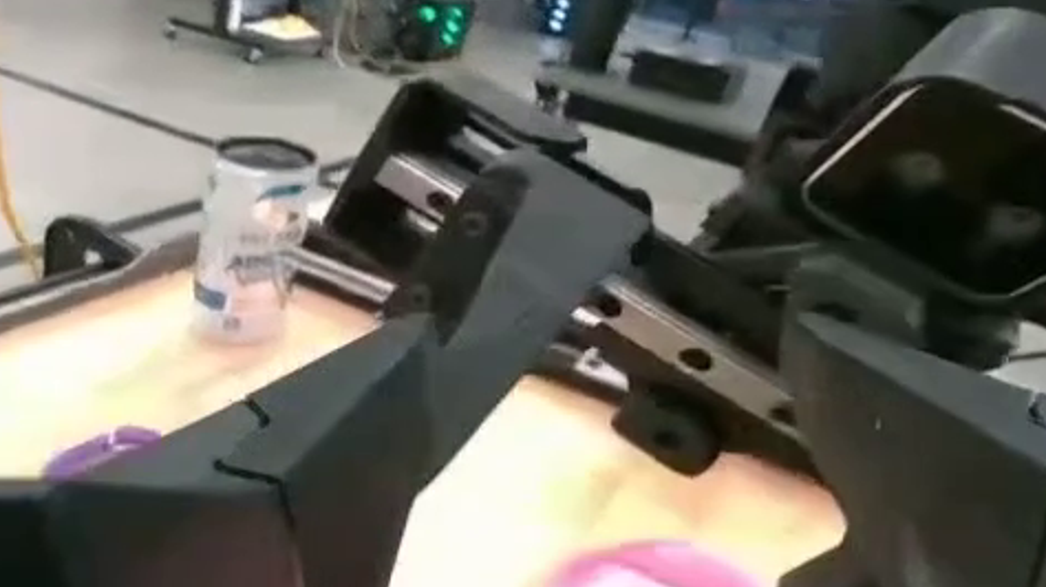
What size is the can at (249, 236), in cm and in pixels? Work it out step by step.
Actual span ≈ 12.9 cm
Edges: (226, 341), (271, 140)
Apparent span = √((271 − 226)² + (341 − 140)²) = 206 px
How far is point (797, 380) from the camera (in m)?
0.103
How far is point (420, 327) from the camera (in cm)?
10.0
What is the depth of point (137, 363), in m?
0.429
